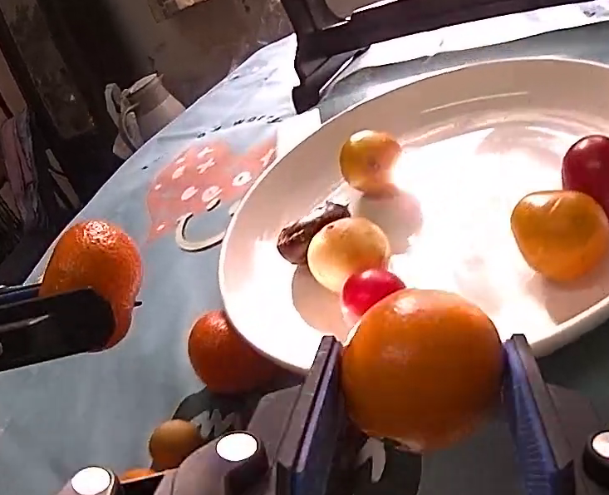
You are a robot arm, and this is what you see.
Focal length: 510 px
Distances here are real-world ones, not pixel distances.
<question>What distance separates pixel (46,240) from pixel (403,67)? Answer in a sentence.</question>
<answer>Taking depth into account, pixel (46,240) and pixel (403,67) are 72.0 in apart.</answer>
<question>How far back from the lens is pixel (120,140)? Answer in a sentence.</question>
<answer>The camera sees pixel (120,140) at a depth of 50.0 in.</answer>
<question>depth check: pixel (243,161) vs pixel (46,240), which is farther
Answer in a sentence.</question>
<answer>Measured from the camera, the farther of pixel (243,161) and pixel (46,240) is pixel (46,240).</answer>
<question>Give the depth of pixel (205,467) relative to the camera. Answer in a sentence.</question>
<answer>The range from the camera to pixel (205,467) is 3.1 in.</answer>
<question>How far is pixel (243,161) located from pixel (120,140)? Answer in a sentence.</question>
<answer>In the real scene, pixel (243,161) and pixel (120,140) are separated by 37.0 in, point to point.</answer>
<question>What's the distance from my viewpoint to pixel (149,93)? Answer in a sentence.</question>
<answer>The picture puts pixel (149,93) at a depth of 42.3 in.</answer>
